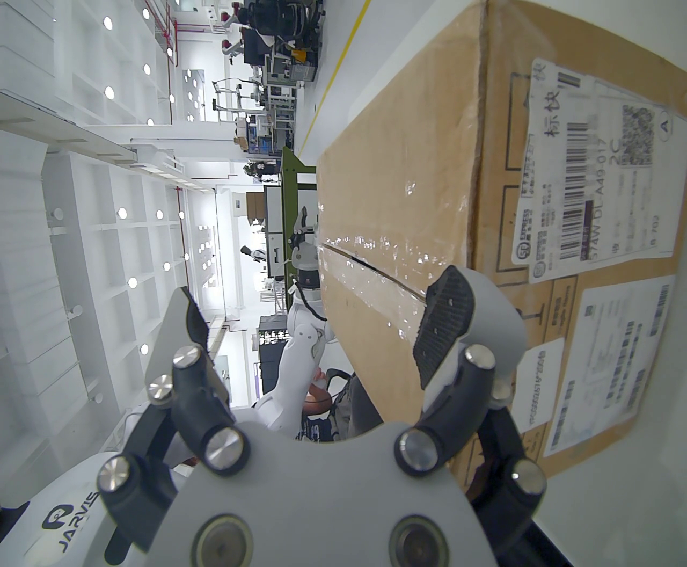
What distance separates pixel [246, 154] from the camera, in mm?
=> 5496 mm
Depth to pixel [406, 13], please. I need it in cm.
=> 134.6 cm
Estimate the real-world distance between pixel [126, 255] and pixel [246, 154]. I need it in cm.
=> 313.8 cm
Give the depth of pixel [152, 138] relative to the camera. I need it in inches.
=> 184.2 in
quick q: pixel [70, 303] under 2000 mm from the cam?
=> no
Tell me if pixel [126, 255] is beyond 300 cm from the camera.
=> yes
